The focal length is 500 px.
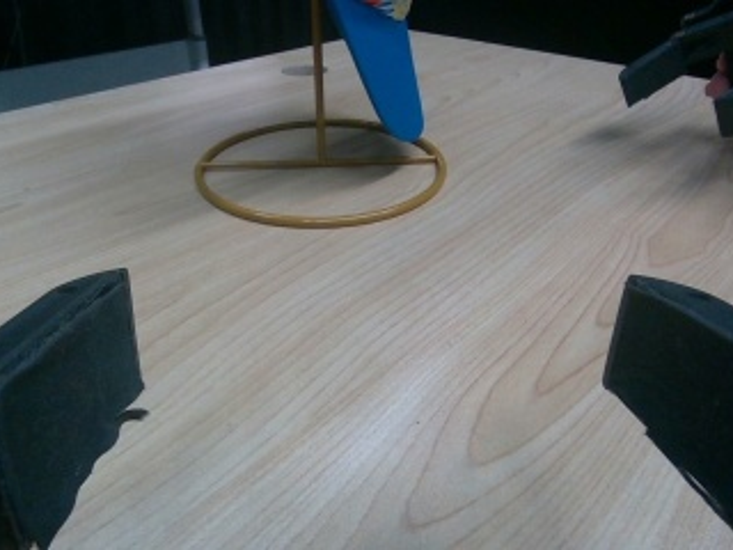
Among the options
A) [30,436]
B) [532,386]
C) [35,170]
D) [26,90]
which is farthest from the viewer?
[26,90]

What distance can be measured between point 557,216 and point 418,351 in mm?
135

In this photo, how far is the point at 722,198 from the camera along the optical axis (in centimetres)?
29.5

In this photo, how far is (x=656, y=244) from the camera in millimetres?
253

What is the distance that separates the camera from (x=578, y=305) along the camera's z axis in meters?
0.211

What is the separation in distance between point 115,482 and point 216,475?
29mm

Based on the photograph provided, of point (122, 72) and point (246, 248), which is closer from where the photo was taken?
point (246, 248)

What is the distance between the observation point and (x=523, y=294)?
216mm

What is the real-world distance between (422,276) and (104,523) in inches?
5.99

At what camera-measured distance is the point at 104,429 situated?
0.078 metres

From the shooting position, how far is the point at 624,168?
0.327m

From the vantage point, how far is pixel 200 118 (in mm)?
398

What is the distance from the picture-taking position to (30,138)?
358 millimetres

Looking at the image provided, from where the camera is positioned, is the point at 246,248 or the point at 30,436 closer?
the point at 30,436

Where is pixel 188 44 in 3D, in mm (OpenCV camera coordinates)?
(-625, -809, 1684)

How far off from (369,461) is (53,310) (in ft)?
0.337

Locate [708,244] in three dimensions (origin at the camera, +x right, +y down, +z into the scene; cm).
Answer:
(16.5, -1.5, 25.4)
